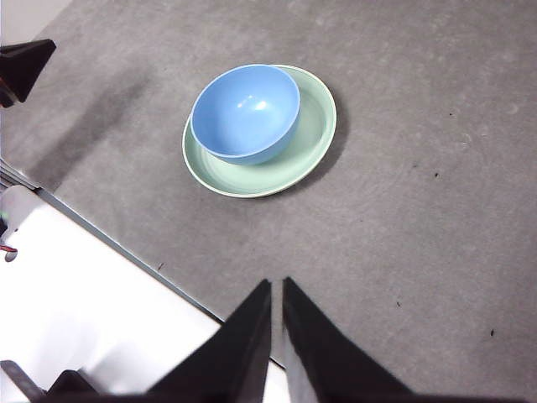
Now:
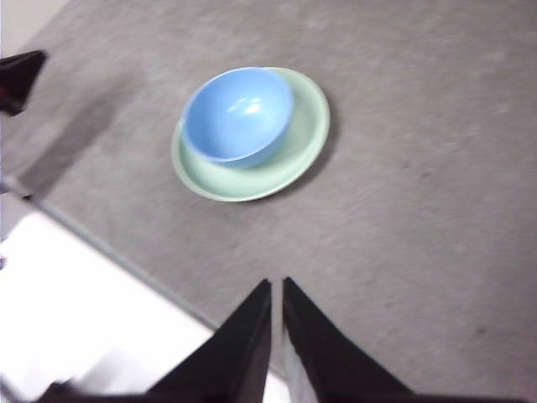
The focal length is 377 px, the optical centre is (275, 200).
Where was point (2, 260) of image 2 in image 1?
[12, 252]
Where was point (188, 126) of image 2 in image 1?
[197, 122]
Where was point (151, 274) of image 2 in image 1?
[159, 269]
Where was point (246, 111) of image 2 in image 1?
[254, 108]
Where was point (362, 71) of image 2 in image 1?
[373, 70]
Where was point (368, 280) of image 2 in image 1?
[377, 279]
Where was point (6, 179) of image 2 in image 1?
[14, 171]
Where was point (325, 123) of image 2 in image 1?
[333, 122]
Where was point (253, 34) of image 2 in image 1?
[263, 30]
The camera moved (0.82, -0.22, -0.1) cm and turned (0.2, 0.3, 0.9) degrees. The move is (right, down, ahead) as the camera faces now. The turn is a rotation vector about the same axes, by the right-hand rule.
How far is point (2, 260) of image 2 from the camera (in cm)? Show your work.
In image 1: (12, 252)
Lens distortion: small
Corrected for the turn = (12, 252) rotated by (-0.2, -0.3, -0.9) degrees = (10, 258)
Shift in x = 10 - 2 = 8 px, too small to triangulate
Depth by eye ≈ 50.1 cm
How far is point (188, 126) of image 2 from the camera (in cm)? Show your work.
In image 1: (197, 122)
Lens distortion: small
Corrected for the turn = (197, 122) rotated by (-0.2, -0.3, -0.9) degrees = (194, 125)
Shift in x = 194 - 188 = 6 px, too small to triangulate
Depth by eye ≈ 46.1 cm
